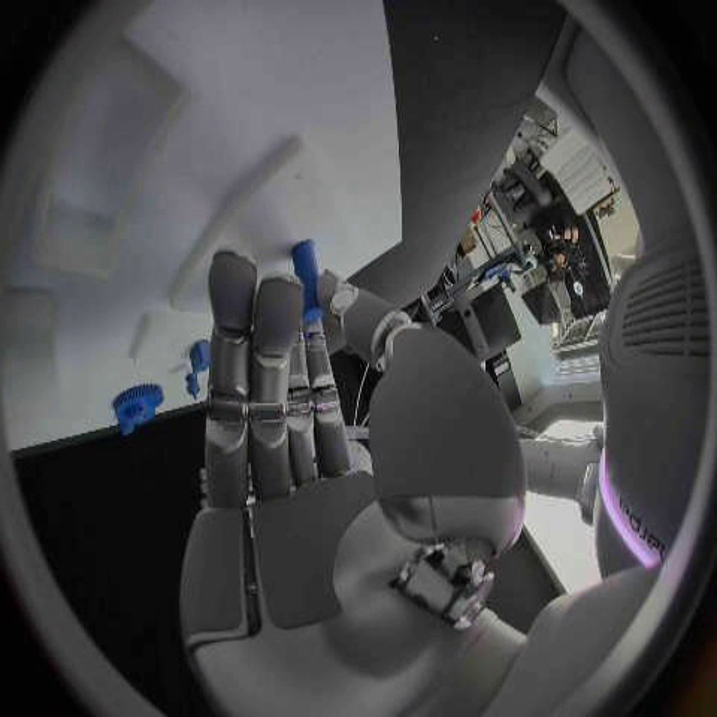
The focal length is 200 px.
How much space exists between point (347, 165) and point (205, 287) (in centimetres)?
10.6

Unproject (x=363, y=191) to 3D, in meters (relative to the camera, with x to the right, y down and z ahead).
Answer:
(0.007, -0.089, 0.117)

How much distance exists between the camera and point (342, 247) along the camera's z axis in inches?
6.42

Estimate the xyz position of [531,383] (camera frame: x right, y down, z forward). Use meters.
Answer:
(2.733, 0.320, 2.359)

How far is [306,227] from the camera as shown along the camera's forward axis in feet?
0.390

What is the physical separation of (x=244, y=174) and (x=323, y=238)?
0.250ft

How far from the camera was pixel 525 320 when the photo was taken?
7.538 feet

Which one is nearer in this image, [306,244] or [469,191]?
[306,244]

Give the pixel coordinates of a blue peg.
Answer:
(305, 278)

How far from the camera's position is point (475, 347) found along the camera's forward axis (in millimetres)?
1003

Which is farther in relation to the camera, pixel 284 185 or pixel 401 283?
pixel 401 283

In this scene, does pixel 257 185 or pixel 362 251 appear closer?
pixel 257 185

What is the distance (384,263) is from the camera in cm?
25.0

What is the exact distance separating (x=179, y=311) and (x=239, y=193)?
8.5 centimetres

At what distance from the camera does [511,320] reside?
881mm

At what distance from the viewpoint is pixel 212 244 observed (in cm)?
8.4

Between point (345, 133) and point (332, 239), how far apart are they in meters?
0.074

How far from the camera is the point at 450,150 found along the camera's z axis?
0.369 ft
